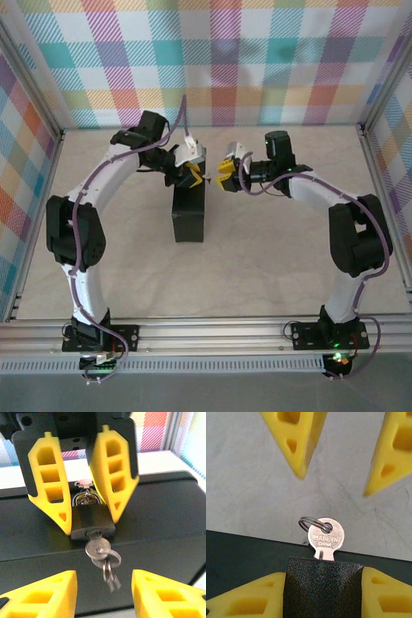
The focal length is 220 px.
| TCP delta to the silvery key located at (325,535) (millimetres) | 2 right, then 15 up, then 14 forward |
